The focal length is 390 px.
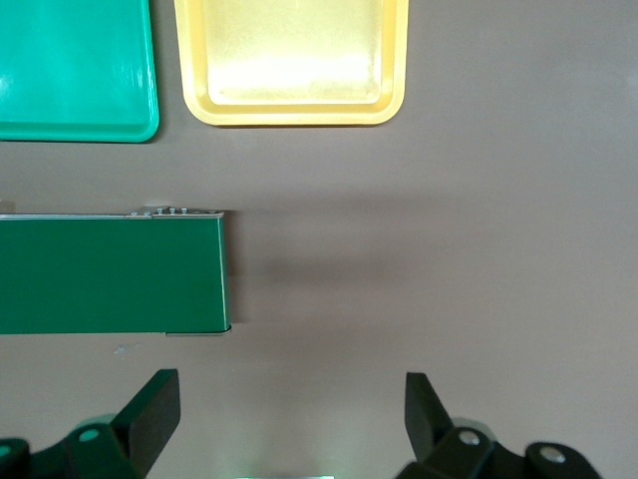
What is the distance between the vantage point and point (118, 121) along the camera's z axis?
48.6 cm

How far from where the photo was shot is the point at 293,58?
0.474 metres

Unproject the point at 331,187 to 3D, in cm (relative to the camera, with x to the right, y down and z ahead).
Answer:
(1.3, -7.3, 52.1)

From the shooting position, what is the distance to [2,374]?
581 mm

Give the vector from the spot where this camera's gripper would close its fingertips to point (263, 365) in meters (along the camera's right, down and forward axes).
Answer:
(-0.078, 0.131, 0.428)

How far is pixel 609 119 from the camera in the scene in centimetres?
50.9

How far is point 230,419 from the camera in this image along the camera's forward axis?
0.617 metres

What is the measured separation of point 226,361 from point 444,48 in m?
0.530

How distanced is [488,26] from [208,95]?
0.358 metres

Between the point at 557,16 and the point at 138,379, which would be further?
the point at 138,379

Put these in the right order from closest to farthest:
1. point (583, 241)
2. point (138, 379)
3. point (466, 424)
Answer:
point (583, 241) → point (138, 379) → point (466, 424)

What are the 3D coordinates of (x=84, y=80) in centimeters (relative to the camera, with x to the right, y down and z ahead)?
(-29.3, -19.9, 47.2)

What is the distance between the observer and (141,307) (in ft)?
1.589

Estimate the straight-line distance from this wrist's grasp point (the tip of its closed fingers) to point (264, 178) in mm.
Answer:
384

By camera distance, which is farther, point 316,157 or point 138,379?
point 138,379

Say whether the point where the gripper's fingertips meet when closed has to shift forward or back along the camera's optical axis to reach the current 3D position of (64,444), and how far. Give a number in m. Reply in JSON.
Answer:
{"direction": "back", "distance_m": 0.061}

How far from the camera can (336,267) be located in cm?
55.2

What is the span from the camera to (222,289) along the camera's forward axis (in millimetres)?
487

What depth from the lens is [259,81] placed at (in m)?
0.480

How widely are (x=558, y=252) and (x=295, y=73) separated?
1.469ft

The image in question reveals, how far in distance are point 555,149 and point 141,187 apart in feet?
1.836

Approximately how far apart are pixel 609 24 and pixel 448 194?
281mm

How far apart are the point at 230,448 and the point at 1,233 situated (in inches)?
17.98

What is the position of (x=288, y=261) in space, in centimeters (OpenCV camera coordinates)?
(-4.7, 2.9, 54.7)

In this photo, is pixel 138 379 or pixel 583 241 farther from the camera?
pixel 138 379

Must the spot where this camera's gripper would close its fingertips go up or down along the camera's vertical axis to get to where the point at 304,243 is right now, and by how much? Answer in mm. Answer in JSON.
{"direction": "up", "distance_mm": 56}

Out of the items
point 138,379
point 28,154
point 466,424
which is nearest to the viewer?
point 28,154
